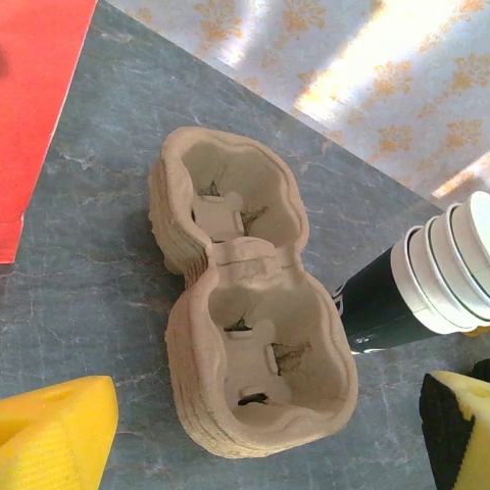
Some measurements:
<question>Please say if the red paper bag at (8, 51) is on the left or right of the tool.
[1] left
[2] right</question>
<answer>1</answer>
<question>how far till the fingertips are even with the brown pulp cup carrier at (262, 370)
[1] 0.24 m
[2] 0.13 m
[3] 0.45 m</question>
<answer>2</answer>
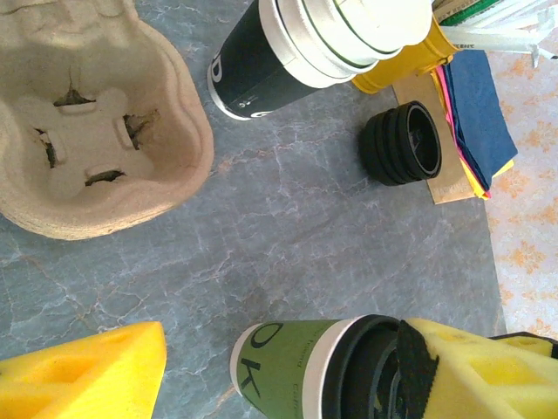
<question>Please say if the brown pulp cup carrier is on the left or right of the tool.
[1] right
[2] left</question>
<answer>2</answer>
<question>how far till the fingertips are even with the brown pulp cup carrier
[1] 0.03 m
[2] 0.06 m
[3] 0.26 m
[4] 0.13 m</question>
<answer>4</answer>
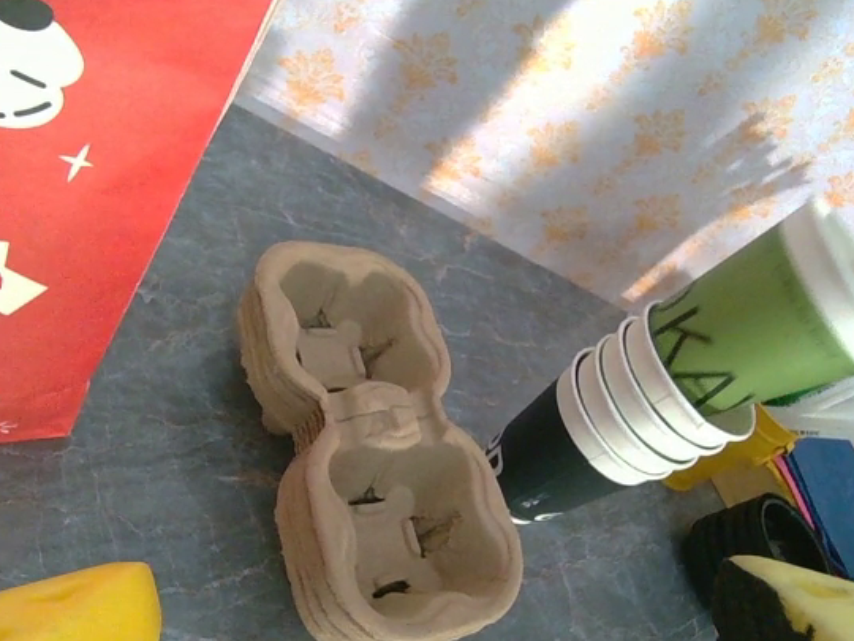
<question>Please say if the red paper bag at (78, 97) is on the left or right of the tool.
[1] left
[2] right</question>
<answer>1</answer>
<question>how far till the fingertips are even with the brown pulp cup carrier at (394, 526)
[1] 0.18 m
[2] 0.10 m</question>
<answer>1</answer>
